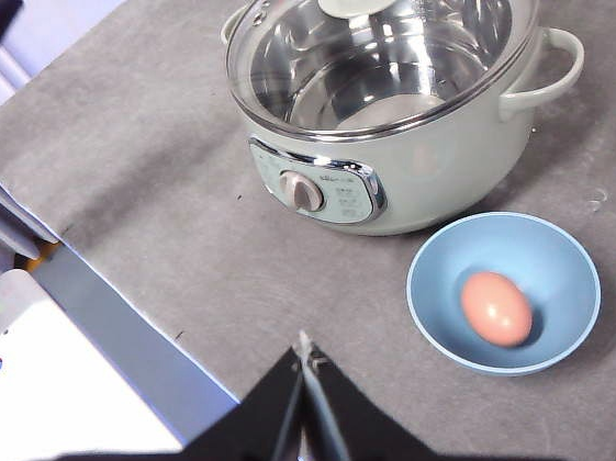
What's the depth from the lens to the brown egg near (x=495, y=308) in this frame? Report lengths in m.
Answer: That's 0.344 m.
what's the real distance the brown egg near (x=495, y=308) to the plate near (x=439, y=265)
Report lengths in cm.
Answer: My estimate is 5.2 cm.
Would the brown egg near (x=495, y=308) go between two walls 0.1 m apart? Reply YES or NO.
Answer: YES
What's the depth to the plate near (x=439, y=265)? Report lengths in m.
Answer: 0.373 m or so.
